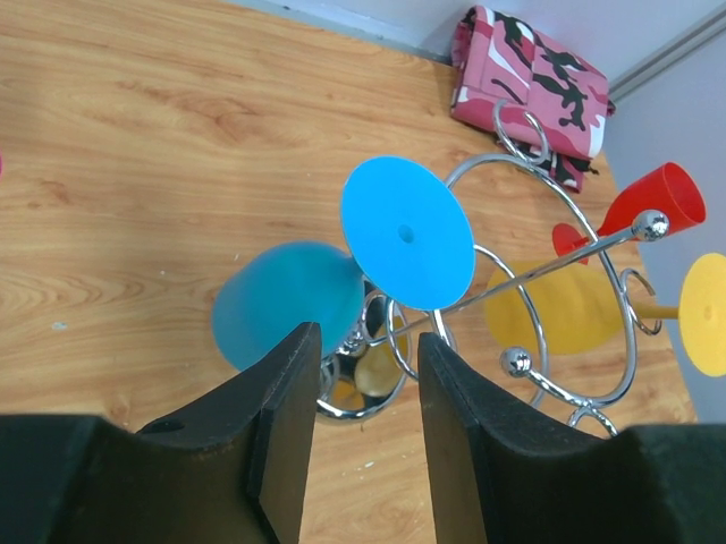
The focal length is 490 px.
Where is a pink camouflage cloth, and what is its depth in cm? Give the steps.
Location: (515, 67)
Endpoints: (452, 47), (602, 139)
Size in the image = √((602 - 452)² + (139 - 47)²) = 176 px
True size ≈ 24.9 cm
Depth = focal length · true size / size in the image = 490 · 24.9 / 176 = 69.3 cm
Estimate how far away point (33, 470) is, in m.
0.032
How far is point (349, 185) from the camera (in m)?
0.211
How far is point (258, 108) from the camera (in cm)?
49.8
